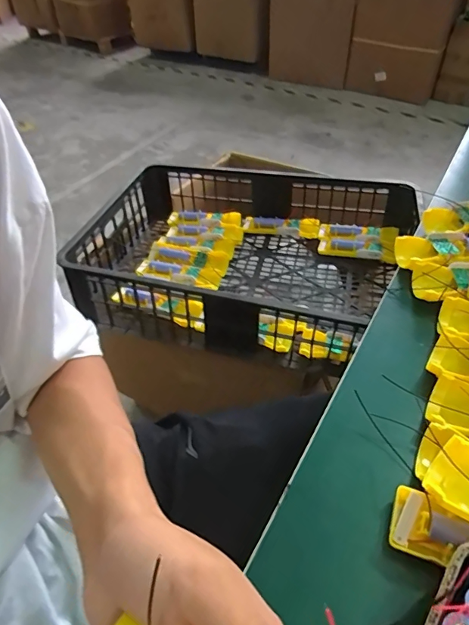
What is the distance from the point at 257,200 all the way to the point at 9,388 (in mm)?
701

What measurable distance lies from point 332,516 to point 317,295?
0.509 meters

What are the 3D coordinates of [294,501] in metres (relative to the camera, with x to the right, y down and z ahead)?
(0.050, 0.155, 0.359)

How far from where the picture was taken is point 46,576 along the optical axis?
0.376 meters

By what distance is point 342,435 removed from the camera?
1.286 ft

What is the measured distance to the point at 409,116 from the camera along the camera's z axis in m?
2.526

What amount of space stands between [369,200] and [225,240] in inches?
12.09

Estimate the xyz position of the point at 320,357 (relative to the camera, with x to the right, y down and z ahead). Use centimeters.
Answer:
(13.6, 6.9, 67.6)

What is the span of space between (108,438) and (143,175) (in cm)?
74.8

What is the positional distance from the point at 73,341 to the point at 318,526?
25.1 cm

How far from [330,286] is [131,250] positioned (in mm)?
425

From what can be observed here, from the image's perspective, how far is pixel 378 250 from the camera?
83.0 cm

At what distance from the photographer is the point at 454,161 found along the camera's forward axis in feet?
2.257

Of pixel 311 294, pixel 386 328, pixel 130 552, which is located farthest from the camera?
pixel 311 294

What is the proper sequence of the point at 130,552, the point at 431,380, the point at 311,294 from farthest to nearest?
the point at 311,294
the point at 431,380
the point at 130,552

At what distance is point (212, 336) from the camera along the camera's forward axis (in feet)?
2.250

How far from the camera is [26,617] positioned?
0.357 meters

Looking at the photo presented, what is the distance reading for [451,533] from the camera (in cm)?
30.0

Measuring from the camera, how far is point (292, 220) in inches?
35.95

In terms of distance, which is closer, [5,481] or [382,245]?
[5,481]

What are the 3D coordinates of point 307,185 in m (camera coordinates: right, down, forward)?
(0.150, -0.261, 0.858)

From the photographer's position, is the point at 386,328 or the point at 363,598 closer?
the point at 363,598

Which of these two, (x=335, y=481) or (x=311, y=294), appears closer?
(x=335, y=481)
